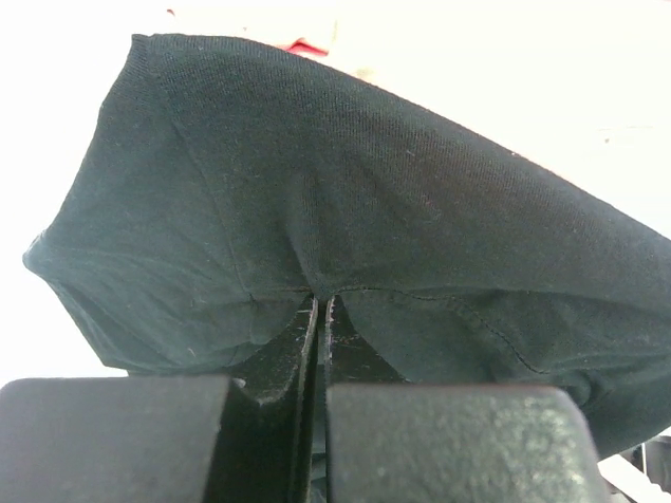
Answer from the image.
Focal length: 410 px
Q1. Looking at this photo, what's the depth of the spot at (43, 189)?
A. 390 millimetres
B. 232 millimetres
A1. A.

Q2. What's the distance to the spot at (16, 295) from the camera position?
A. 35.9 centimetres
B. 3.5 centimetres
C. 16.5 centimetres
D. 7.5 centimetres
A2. A.

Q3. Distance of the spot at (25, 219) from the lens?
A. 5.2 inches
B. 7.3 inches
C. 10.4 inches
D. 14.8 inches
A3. D.

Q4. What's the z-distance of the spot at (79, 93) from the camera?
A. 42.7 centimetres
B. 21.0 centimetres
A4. A.

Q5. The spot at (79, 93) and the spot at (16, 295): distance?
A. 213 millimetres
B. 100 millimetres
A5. A.

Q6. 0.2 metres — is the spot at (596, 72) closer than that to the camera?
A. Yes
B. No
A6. B.

